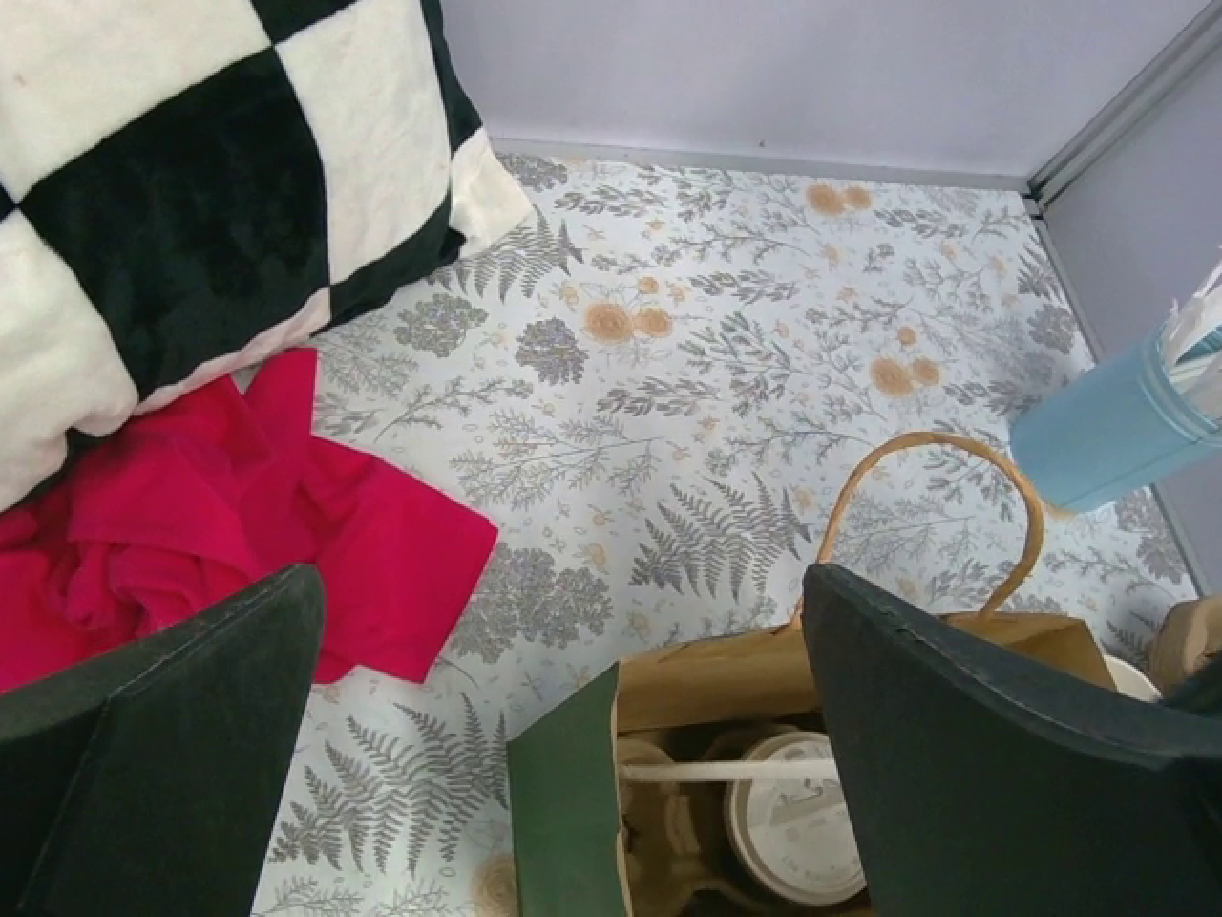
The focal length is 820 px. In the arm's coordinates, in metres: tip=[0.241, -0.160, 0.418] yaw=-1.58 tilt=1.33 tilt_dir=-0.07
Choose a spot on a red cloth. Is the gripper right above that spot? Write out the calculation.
Red cloth: at (218, 495)
Where the gripper would land: (405, 773)
Gap right in the picture ≈ -0.121 m
Gap up in the picture ≈ 0.135 m
Picture right, in the arm's axes = (cos(yaw), sin(yaw)) = (cos(-1.58), sin(-1.58)) = (-0.009, -1.000)
Picture up, in the arm's axes = (-sin(yaw), cos(yaw)) = (1.000, -0.009)
Move = gap right × picture right + gap up × picture up = -0.121 × (-0.009, -1.000) + 0.135 × (1.000, -0.009) = (0.136, 0.120) m
Target = tip + move = (0.241, -0.160) + (0.136, 0.120) = (0.377, -0.040) m
Distance to move = √(0.136² + 0.120²) = 0.181 m
Lined up (within 0.02 m)? 0.181 ≥ 0.02, so no
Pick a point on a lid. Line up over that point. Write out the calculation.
Lid: at (791, 831)
Where the gripper would land: (405, 773)
Gap right in the picture ≈ 0.199 m
Gap up in the picture ≈ -0.034 m
Picture right, in the arm's axes = (cos(yaw), sin(yaw)) = (cos(-1.58), sin(-1.58)) = (-0.009, -1.000)
Picture up, in the arm's axes = (-sin(yaw), cos(yaw)) = (1.000, -0.009)
Move = gap right × picture right + gap up × picture up = 0.199 × (-0.009, -1.000) + (-0.034) × (1.000, -0.009) = (-0.036, -0.199) m
Target = tip + move = (0.241, -0.160) + (-0.036, -0.199) = (0.205, -0.359) m
Distance to move = √((-0.036)² + (-0.199)²) = 0.202 m
Lined up to begin with (within 0.02 m)? 0.202 ≥ 0.02, so no
